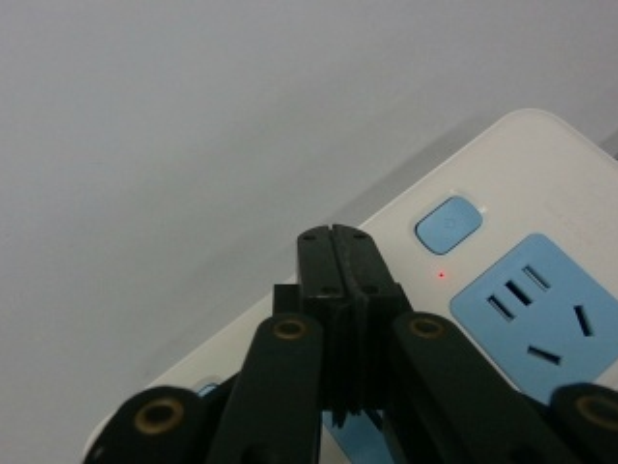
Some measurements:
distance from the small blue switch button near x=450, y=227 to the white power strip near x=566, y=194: 3.5 centimetres.
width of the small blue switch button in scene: 1.2 centimetres.
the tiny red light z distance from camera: 11.4 centimetres.
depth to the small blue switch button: 11.9 centimetres.
